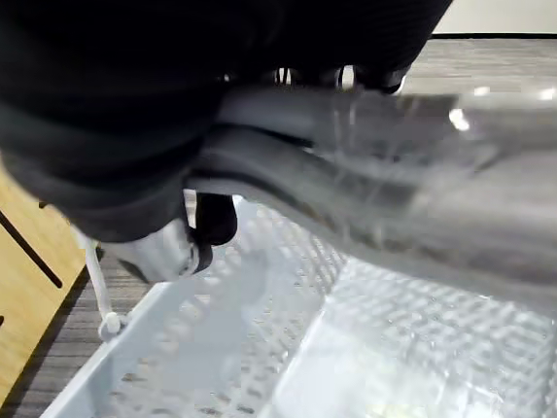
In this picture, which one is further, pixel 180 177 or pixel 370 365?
pixel 370 365

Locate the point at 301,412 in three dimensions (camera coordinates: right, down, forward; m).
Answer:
(0.021, 0.180, 0.256)

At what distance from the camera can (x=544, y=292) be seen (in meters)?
0.062

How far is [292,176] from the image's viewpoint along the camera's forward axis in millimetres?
74

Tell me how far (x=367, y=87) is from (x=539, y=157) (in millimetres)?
53

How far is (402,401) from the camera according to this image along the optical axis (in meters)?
0.256

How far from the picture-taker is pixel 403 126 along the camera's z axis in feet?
0.221

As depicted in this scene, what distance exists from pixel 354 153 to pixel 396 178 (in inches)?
0.44

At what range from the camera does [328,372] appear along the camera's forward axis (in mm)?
273

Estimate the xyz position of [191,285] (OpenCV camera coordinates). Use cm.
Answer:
(-6.2, 5.5, 20.6)

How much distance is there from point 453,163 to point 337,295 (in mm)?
285

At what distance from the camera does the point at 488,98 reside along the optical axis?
6.5 centimetres

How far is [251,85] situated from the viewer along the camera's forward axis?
0.249 feet

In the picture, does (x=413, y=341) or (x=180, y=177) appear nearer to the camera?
(x=180, y=177)

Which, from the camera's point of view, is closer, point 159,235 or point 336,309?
point 159,235

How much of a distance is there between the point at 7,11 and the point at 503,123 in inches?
3.45

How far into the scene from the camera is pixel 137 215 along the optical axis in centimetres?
7.0

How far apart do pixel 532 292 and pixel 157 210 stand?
0.087m

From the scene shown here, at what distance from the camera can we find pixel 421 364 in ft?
0.893

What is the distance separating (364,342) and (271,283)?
111 millimetres

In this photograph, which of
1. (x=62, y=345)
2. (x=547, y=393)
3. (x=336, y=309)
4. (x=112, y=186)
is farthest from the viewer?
(x=62, y=345)

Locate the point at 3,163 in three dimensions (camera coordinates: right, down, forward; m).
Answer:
(-0.056, -0.009, 0.057)

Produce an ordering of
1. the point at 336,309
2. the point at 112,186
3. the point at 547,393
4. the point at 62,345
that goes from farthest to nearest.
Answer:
the point at 62,345, the point at 336,309, the point at 547,393, the point at 112,186
